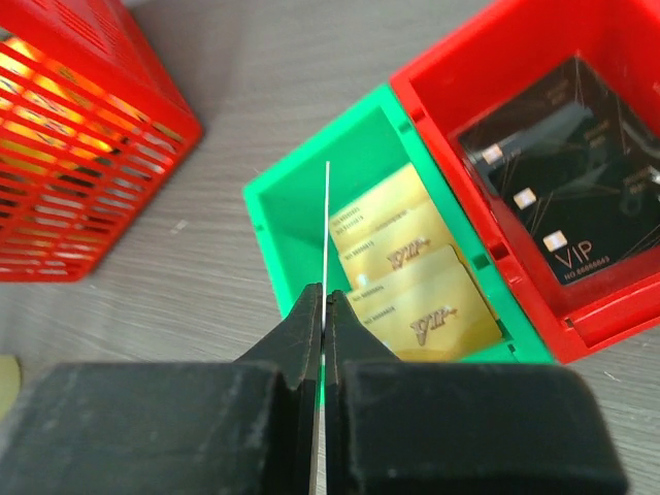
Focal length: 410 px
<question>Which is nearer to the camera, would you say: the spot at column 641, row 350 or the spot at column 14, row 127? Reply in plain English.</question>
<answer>The closer one is the spot at column 641, row 350.</answer>
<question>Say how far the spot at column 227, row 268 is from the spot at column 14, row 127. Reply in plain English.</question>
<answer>They're about 0.228m apart.</answer>
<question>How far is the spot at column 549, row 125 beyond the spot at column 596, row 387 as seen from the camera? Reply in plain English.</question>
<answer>My estimate is 0.034m.</answer>
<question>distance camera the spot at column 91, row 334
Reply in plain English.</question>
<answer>Looks like 0.470m.</answer>
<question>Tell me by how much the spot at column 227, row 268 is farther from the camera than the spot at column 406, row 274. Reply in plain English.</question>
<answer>Around 0.103m deeper.</answer>
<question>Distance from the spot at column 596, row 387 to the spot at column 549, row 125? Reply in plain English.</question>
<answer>Looks like 0.159m.</answer>
